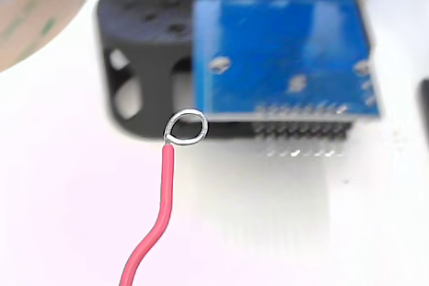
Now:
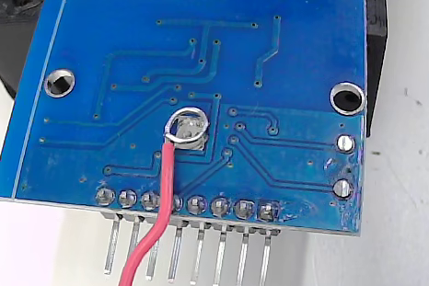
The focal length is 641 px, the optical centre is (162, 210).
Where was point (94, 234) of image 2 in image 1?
[194, 197]
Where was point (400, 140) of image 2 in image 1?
[369, 134]
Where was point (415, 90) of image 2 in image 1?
hidden
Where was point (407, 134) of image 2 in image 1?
[372, 131]
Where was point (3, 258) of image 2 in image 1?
[129, 218]
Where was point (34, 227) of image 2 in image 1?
[149, 197]
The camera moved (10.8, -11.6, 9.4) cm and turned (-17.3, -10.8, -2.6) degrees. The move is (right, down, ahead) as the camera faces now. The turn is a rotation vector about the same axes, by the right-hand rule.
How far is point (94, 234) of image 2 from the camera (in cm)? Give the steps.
Match in image 1: (194, 197)
Lens distortion: small
Without the rotation = (194, 197) rotated by (17.3, 10.8, 2.6) degrees = (329, -3)
Disparity in y = -3 - 234 = -237 px
Pixels from centre = -3 - 210 = -213 px
Depth = (focal length × move down - pixels from centre × move ahead) / disparity = (641 × (-11.6) - (-213) × 9.4) / (-237) = (-7435.6 - (-2002.2)) / (-237) = -5433.4 / (-237) = 22.9 cm
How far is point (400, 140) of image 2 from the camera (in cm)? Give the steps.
Match in image 1: (369, 134)
Lens distortion: too large to triangulate
Estimated depth ≈ 21.3 cm
